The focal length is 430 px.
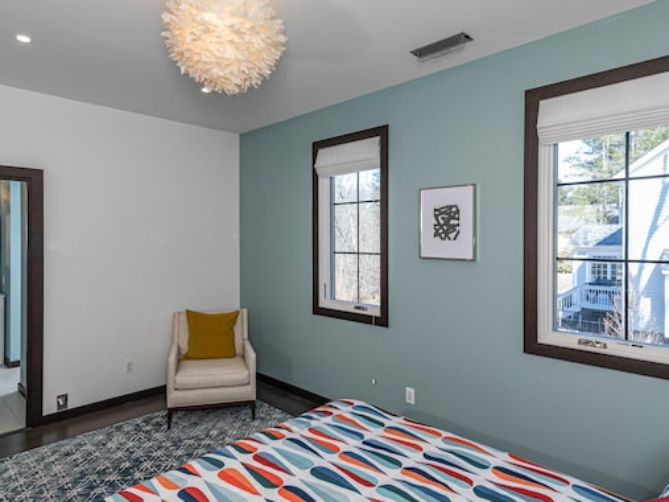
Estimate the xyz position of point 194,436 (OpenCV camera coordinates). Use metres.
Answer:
(-1.07, 1.42, 3.25)

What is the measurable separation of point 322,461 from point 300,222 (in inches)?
106

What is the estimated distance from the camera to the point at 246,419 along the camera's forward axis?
3599 mm

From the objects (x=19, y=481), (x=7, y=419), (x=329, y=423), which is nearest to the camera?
(x=329, y=423)

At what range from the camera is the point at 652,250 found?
239 centimetres

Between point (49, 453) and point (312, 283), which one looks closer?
point (49, 453)

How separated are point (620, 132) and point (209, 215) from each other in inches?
141

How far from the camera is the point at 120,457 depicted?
2896mm

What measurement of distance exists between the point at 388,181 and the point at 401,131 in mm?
388

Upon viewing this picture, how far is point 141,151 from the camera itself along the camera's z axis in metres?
4.01

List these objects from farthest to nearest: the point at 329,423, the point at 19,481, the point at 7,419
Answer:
the point at 7,419 → the point at 19,481 → the point at 329,423

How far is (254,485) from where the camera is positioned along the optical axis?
1556 mm

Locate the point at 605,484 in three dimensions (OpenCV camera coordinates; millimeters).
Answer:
(1468, 1270, 2457)

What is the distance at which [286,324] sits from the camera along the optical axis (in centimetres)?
430

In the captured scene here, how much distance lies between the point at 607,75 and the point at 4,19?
10.7 feet

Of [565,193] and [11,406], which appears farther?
[11,406]

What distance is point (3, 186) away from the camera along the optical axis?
16.6 ft

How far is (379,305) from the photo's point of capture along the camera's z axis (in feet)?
11.8

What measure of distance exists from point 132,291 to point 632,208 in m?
3.87

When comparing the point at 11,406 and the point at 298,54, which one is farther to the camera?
the point at 11,406

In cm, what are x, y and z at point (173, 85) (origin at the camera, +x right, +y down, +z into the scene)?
(-123, -127, 326)

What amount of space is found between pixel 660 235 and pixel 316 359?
2.72 m

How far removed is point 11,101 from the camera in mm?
3245
